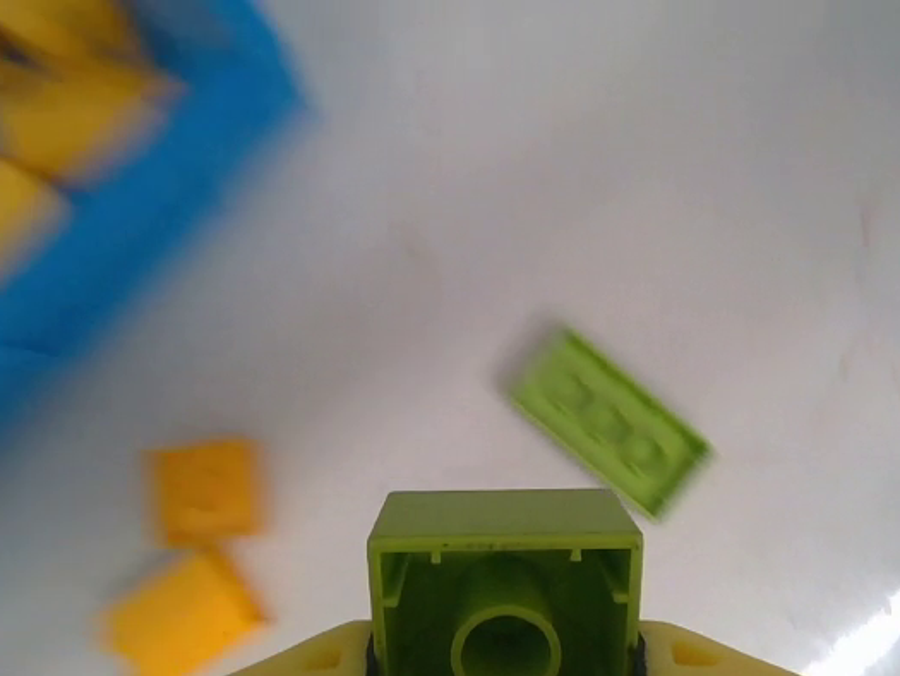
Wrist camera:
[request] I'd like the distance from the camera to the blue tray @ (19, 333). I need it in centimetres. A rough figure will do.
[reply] It's 17 cm away.
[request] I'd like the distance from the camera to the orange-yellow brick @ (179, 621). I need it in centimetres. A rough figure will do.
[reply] It's 20 cm away.
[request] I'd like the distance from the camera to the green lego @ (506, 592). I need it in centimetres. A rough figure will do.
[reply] It's 8 cm away.
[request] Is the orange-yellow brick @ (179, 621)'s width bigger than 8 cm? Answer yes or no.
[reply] No.
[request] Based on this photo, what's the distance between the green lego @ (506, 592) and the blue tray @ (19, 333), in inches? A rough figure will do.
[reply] Roughly 6 in in a straight line.
